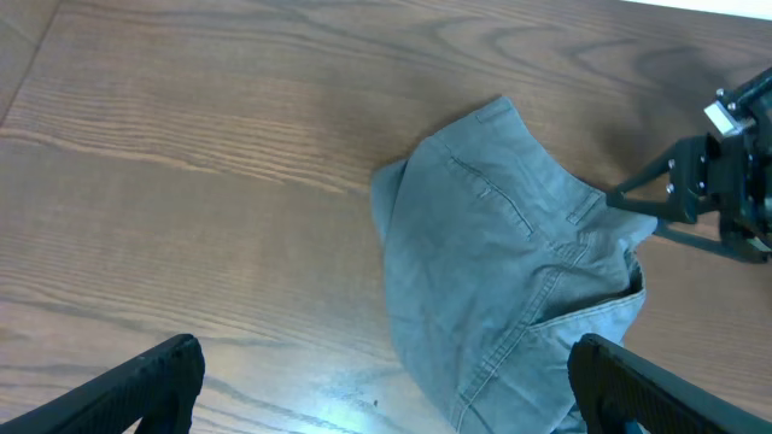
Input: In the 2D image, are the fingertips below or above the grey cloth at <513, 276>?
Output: Below.
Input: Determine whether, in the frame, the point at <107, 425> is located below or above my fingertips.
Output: Below.
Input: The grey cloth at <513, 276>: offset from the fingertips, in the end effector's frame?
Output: 13.9 cm to the right, then 18.1 cm down, then 29.4 cm forward.
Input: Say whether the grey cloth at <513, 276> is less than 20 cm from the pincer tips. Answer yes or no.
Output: No.
